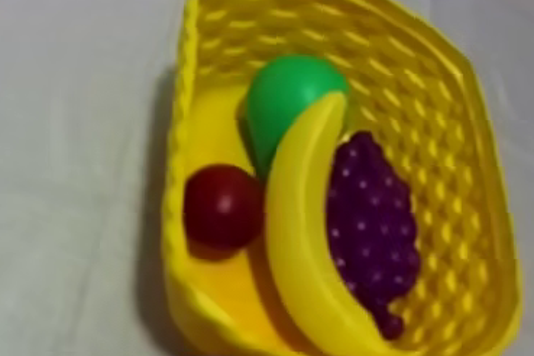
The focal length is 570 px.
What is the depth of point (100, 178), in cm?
30.9
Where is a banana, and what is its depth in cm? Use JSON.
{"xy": [330, 316], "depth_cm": 26.7}
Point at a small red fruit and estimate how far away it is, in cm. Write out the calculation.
Position in the image: (225, 193)
Edge pixels: (223, 164), (223, 248)
Apparent size = 248 - 164 = 84 px
Physical size ≈ 4.2 cm
Distance = focal length · physical size / apparent size = 570 · 4.2 / 84 = 28.5 cm
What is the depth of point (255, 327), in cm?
29.8
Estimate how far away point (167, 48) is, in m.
0.35
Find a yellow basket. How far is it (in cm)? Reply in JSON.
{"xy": [252, 22], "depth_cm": 30.1}
